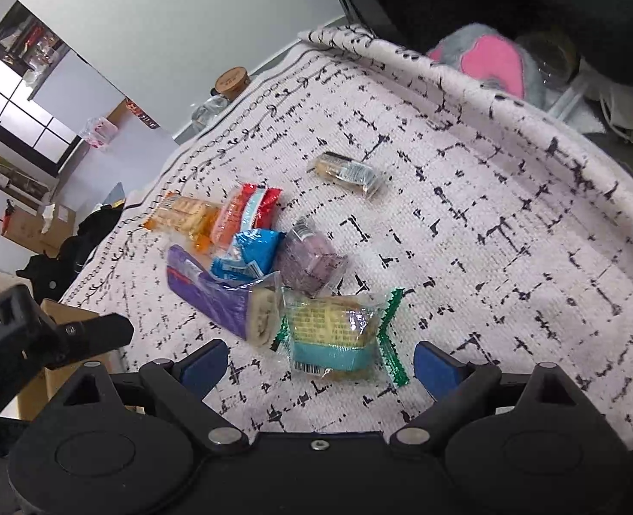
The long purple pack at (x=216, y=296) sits twenty-one centimetres from the camera.
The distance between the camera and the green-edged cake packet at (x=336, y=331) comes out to seventeen centimetres.
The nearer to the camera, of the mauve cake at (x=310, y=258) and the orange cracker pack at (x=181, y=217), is the mauve cake.
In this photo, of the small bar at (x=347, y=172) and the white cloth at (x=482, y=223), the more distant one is the small bar.
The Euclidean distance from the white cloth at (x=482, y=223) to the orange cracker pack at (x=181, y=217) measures twenty-four centimetres.
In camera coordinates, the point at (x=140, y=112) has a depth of one hundred thirty-two centimetres.
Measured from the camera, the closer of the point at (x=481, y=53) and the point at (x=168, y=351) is the point at (x=481, y=53).
